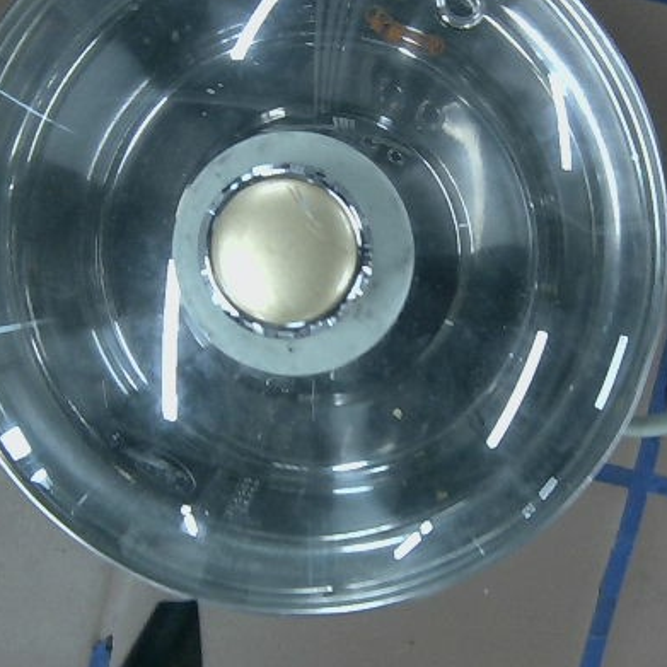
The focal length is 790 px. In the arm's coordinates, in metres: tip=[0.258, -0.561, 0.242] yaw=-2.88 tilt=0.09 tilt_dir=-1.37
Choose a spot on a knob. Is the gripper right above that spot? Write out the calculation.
Knob: at (282, 251)
Where the gripper would land: (401, 440)
Offset right in the picture: about -0.035 m
Offset up in the picture: about 0.078 m
Picture right, in the arm's axes = (cos(yaw), sin(yaw)) = (cos(-2.88), sin(-2.88)) = (-0.966, -0.259)
Picture up, in the arm's axes = (-sin(yaw), cos(yaw)) = (0.259, -0.966)
Move = offset right * picture right + offset up * picture up = -0.035 * (-0.966, -0.259) + 0.078 * (0.259, -0.966) = (0.054, -0.066) m
Target = tip + move = (0.258, -0.561) + (0.054, -0.066) = (0.312, -0.627) m
Length of the move = sqrt(0.054^2 + (-0.066)^2) = 0.085 m
Lined up (within 0.02 m)? 0.085 >= 0.02, so no
